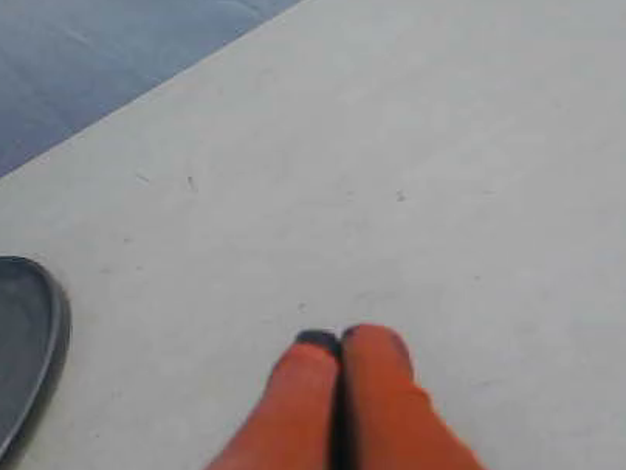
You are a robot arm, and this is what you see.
Is the spot at pixel <171, 464> less than 30cm away from where the picture was taken?

Nope

Which sits further from the lens, the plate at pixel <50, 315> or the spot at pixel <222, 143>?

The spot at pixel <222, 143>

Tell me how far into the scene the spot at pixel <285, 320> sits, measured from the camera. [cm]

40cm

How much distance separates the camera from the spot at pixel <295, 34>, in cm?

64cm

How far does the spot at pixel <292, 10> lie from the point of view of this shot, in cm?

68cm

